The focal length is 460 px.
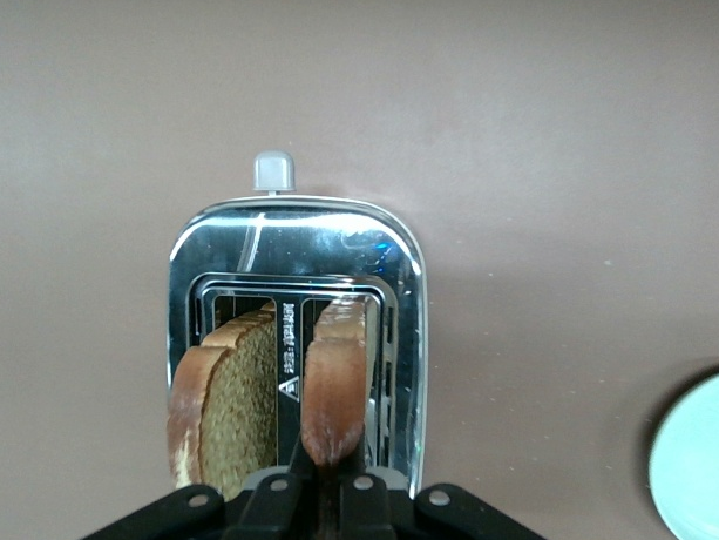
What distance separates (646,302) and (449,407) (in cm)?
20.7

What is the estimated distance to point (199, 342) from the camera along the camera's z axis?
26.2 cm

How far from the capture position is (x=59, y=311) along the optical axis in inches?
18.55

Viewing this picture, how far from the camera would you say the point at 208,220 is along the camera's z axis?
0.839 ft

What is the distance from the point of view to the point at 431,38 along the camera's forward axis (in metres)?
0.41

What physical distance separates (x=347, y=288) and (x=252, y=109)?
25.7cm

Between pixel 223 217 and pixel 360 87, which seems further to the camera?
pixel 360 87

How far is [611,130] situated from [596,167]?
0.03 m

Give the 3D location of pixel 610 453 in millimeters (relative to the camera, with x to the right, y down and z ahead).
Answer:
(243, 177, 433)

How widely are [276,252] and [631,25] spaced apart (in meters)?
0.37

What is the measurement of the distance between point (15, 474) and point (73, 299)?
21.7cm

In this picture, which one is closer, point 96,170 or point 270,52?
point 270,52

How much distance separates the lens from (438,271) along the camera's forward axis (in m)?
0.43

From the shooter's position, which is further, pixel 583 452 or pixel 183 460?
pixel 583 452

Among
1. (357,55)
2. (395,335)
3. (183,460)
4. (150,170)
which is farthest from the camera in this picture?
(150,170)

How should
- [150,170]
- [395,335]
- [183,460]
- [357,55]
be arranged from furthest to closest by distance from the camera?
[150,170], [357,55], [395,335], [183,460]

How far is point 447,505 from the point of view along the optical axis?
105 mm

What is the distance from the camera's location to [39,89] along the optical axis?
0.45 metres

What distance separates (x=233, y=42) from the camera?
1.384ft

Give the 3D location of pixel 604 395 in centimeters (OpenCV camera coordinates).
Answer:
(23.3, 11.9, 42.7)

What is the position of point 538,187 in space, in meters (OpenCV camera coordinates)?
(0.162, -0.075, 0.411)

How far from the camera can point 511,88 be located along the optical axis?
40.3 centimetres

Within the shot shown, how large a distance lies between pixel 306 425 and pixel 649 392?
0.41 m
